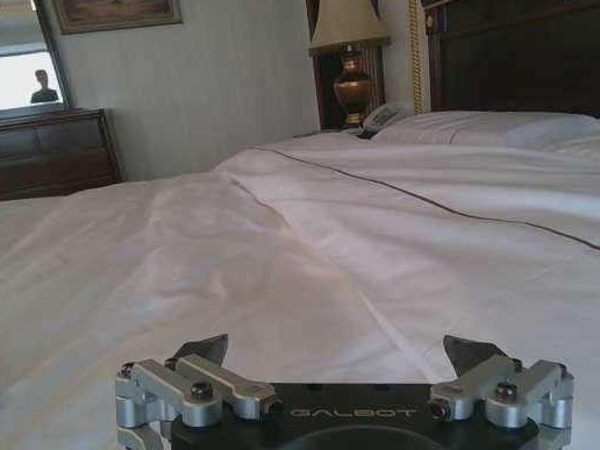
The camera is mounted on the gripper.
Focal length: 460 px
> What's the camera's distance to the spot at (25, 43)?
About 309.4 centimeters
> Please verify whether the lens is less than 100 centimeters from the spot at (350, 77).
No
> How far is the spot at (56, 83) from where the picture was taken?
About 319.5 centimeters
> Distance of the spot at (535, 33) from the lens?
About 147.9 centimeters
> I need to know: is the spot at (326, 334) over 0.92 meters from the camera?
No
